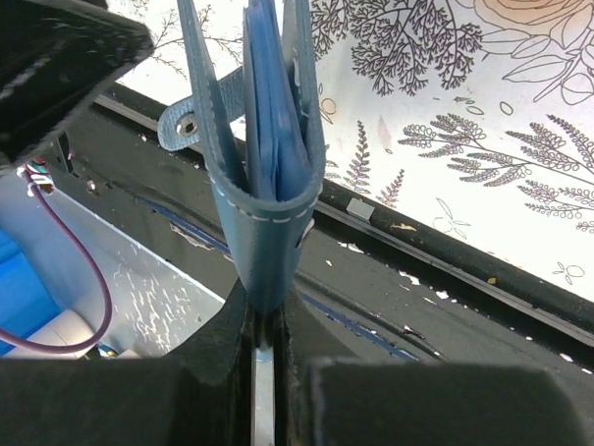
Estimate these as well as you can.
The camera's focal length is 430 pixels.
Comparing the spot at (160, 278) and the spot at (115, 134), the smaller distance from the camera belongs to the spot at (115, 134).
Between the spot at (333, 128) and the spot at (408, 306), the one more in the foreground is the spot at (333, 128).
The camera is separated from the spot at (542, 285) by 7.3 inches.
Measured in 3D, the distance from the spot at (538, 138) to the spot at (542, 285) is 2.7 inches.
